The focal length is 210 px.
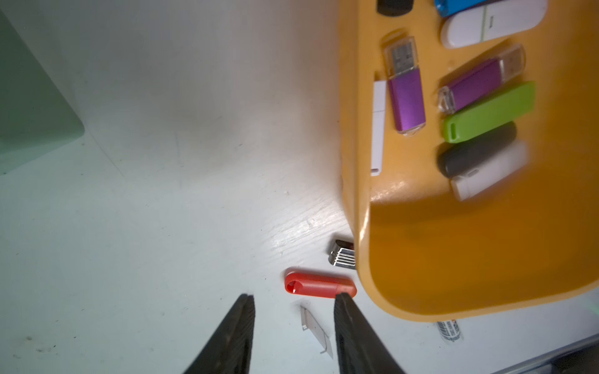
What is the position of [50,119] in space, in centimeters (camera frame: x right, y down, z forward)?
(-12.8, -3.2, 10.8)

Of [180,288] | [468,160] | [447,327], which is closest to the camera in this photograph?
[468,160]

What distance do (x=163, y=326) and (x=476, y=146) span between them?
0.28m

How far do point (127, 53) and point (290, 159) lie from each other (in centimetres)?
10.5

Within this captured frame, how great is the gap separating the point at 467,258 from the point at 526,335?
0.22 meters

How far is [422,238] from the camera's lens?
0.522 feet

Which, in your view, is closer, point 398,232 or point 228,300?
point 398,232

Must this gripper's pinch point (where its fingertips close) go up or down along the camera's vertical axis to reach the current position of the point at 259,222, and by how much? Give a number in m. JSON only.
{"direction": "up", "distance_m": 0.024}

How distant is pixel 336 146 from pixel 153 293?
18.4cm

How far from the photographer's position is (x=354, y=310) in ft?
0.26

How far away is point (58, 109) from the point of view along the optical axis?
0.11 m

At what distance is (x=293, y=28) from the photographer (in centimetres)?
11.4

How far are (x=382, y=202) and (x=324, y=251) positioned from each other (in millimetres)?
59

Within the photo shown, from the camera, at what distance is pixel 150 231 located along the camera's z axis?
0.503 feet

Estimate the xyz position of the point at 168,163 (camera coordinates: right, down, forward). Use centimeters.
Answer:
(-8.4, -1.3, 13.6)

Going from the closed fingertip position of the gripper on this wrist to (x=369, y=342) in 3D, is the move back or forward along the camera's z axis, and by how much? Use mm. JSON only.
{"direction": "back", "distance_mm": 30}

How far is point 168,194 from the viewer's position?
0.14 metres

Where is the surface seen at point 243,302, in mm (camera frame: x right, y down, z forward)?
(-22, 45, 85)

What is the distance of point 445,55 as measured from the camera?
12.5cm

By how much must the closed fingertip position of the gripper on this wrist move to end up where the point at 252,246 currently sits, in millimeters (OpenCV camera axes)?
(-36, -5, 70)

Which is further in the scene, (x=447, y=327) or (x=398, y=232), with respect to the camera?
(x=447, y=327)

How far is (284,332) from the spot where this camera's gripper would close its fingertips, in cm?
13.8

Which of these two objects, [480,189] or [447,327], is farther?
[447,327]

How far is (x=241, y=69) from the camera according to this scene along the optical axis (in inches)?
4.70

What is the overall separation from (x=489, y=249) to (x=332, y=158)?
12.2 centimetres

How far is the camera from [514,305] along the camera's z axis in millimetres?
116

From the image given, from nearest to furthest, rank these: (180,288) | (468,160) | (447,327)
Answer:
(468,160)
(180,288)
(447,327)
